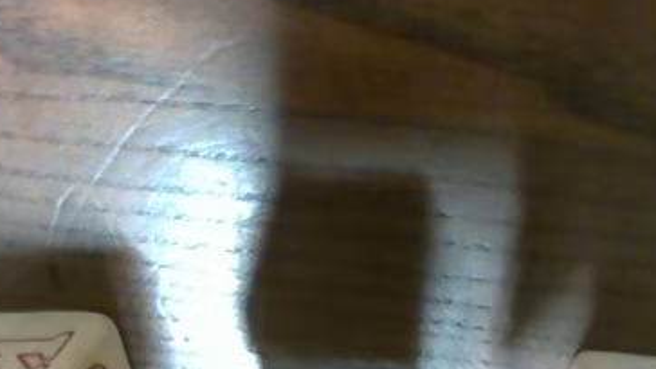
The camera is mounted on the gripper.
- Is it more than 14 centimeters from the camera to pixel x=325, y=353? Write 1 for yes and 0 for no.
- 0
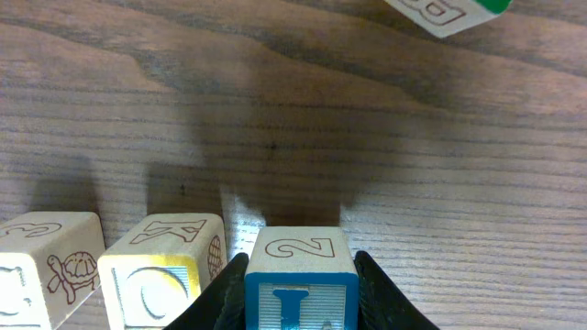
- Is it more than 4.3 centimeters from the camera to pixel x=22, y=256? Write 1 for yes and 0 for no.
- 1
